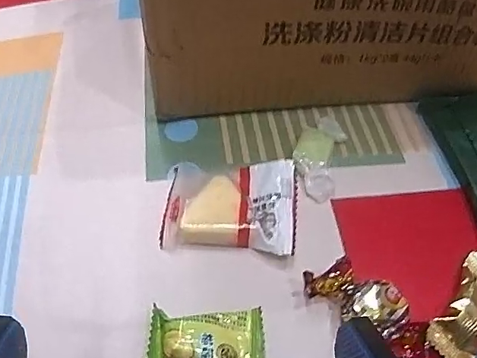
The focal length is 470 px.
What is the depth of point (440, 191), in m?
0.21
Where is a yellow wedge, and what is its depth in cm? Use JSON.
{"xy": [229, 208], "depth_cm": 19.9}
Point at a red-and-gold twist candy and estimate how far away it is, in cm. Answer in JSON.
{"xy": [367, 301], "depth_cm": 16.4}
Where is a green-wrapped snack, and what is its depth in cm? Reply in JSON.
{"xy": [203, 348], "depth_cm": 16.1}
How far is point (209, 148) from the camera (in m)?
0.23
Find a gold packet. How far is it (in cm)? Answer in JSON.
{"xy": [470, 312], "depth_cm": 15.9}
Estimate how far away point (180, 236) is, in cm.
19.9
